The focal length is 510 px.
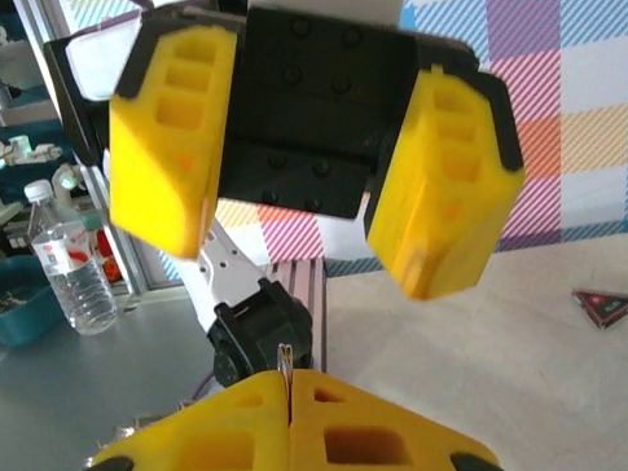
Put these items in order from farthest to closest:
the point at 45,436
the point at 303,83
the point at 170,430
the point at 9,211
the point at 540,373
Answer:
the point at 9,211 > the point at 45,436 > the point at 540,373 > the point at 303,83 > the point at 170,430

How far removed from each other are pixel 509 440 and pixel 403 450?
0.45 m

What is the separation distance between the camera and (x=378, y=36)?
15.2 cm

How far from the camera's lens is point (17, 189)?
119.1 centimetres

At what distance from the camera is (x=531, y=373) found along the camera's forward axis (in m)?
0.52

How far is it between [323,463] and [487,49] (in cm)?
68.0

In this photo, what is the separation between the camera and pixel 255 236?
787mm

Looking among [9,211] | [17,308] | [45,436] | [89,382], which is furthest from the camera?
[9,211]

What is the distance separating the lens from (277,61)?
0.16m

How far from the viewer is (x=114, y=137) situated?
11.1 cm

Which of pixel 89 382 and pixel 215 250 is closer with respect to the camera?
pixel 215 250

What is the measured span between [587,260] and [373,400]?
0.68 meters

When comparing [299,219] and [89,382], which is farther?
[299,219]

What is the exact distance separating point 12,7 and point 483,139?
0.86m

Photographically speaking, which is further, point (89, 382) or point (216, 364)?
point (89, 382)

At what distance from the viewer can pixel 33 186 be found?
63.4cm

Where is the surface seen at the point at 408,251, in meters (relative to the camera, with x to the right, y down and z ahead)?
(0.022, 0.004, 0.121)

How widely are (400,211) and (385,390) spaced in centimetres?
43.4

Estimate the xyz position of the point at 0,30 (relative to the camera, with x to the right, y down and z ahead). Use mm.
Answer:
(-505, -331, 769)

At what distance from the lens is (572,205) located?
0.75 meters

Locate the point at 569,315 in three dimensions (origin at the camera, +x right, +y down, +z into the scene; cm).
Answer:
(28.2, 8.8, 58.5)

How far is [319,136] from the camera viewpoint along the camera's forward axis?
0.17m

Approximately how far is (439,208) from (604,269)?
2.056ft
